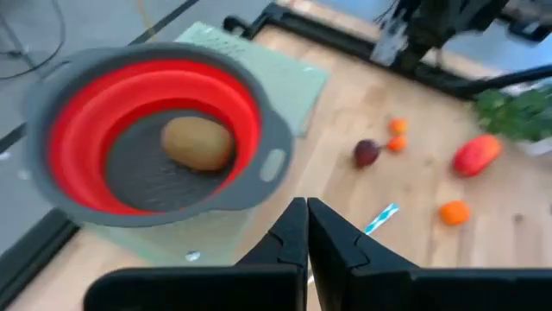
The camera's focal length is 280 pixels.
Question: What depth does the camera see the spot at (x=474, y=193) at?
A) 80.3 centimeters B) 51.7 centimeters
Answer: B)

Question: What depth does the camera see the spot at (x=354, y=86) at?
A) 63.5 centimeters B) 193.1 centimeters C) 110.8 centimeters
Answer: A)

Question: What depth does the camera see the spot at (x=139, y=42) at?
A) 129.5 centimeters B) 187.5 centimeters C) 89.4 centimeters D) 61.7 centimeters
Answer: B)

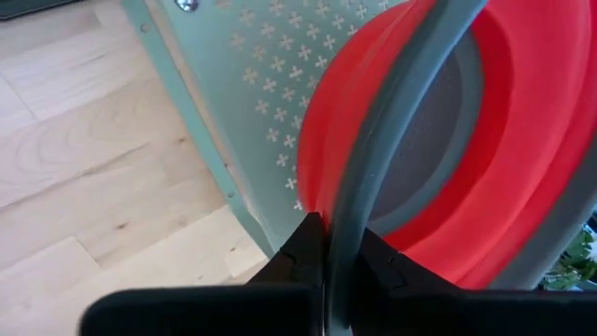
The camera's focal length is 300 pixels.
Question: What depth does the camera see the spot at (x=91, y=199) at?
A) 41.3 centimeters B) 26.3 centimeters
Answer: B)

Question: What depth does the camera see the spot at (x=73, y=121) at?
A) 23.7 centimeters B) 43.3 centimeters
Answer: A)

Question: What depth does the camera see the spot at (x=160, y=257) at?
A) 46.6 centimeters B) 104.1 centimeters C) 69.6 centimeters D) 31.1 centimeters
Answer: D)

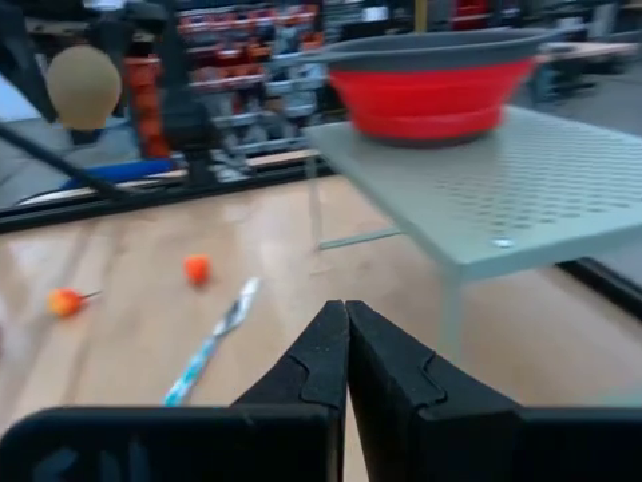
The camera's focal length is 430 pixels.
Question: What depth does the camera see the spot at (x=409, y=91) at?
A) 19.7 centimeters B) 33.6 centimeters C) 11.6 centimeters
Answer: B)

Question: What depth does the camera see the spot at (x=397, y=39) at?
A) 25.4 centimeters B) 47.2 centimeters
Answer: B)

Question: What depth does the camera see the spot at (x=578, y=34) at?
A) 472.2 centimeters B) 241.5 centimeters
Answer: A)

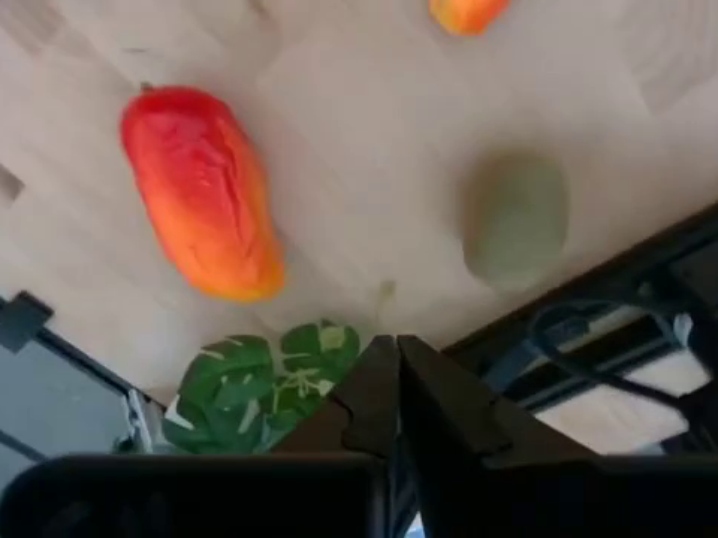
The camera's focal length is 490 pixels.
Question: What depth does the camera see the spot at (x=243, y=70) at?
A) 23.0 centimeters B) 16.4 centimeters
Answer: A)

Question: What depth does the camera see the spot at (x=660, y=226) at?
A) 17.2 centimeters B) 27.9 centimeters
Answer: B)

Question: What depth does the camera see the spot at (x=36, y=142) at?
A) 45.7 centimeters B) 25.1 centimeters
Answer: B)

